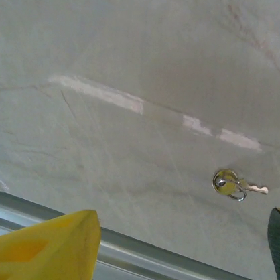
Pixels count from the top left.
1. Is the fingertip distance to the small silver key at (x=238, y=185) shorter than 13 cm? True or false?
True.
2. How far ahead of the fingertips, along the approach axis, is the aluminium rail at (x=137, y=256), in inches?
1.8
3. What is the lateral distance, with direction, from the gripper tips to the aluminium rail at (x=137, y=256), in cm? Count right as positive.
-2.9
